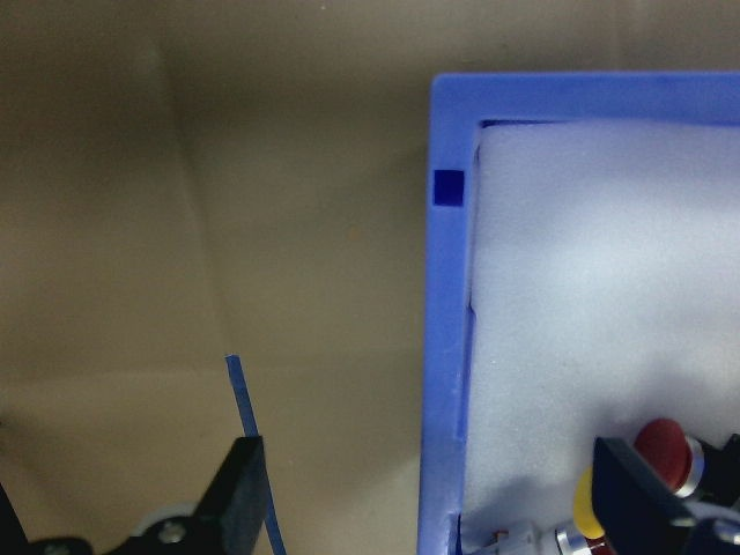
Checking: how far is the point at (560,346) from my camera right now? Report lengths in centimetres. Just the number. -> 27.6
What depth does the camera see the point at (409,147) at? Report lengths in centimetres. Just the number. -> 28.4
need distance the point at (560,346) to the point at (689,524)
Report lengths in centimetres. Just the number. -> 17.7
Quick one: depth of the point at (689,524)? Report lengths in centimetres. Just the number. -> 10.3
Compare the point at (123,422) with the point at (157,94): which one is closer to the camera? -> point at (157,94)
